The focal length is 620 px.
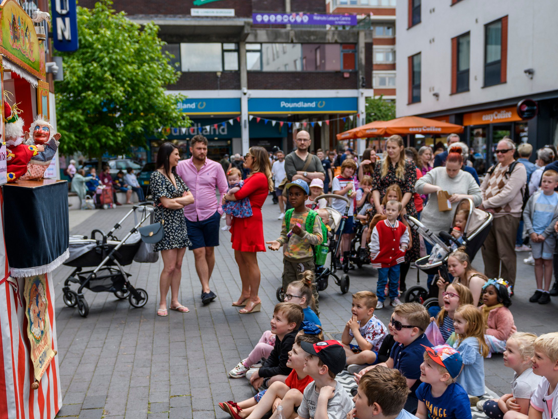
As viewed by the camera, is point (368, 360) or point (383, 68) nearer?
point (368, 360)

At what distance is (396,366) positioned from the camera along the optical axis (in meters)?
4.76

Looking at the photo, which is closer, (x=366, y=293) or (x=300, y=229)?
(x=366, y=293)

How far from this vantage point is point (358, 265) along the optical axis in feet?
34.4

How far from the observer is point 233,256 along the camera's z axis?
12870mm

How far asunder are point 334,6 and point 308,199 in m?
69.5

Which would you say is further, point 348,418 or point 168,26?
point 168,26

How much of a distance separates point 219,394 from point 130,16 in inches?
1358

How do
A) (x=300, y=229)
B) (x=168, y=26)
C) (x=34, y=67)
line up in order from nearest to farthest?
(x=34, y=67), (x=300, y=229), (x=168, y=26)

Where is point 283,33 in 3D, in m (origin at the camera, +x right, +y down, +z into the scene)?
(0.26, -10.47, 37.61)

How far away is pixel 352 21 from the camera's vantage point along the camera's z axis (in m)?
38.6

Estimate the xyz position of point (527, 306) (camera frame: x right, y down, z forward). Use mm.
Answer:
(3244, 1268, 8074)

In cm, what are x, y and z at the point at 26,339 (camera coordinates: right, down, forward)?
(-172, 89, 421)

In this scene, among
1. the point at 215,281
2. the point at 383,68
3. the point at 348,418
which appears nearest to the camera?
the point at 348,418

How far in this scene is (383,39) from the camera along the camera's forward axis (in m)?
72.8

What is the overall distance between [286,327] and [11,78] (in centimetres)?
291

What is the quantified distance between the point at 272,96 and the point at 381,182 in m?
29.1

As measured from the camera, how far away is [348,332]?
5915mm

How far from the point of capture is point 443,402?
414 centimetres

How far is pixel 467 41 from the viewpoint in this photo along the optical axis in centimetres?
2467

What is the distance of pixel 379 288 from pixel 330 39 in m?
32.2

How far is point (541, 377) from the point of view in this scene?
450 centimetres

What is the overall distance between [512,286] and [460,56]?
18.8 m
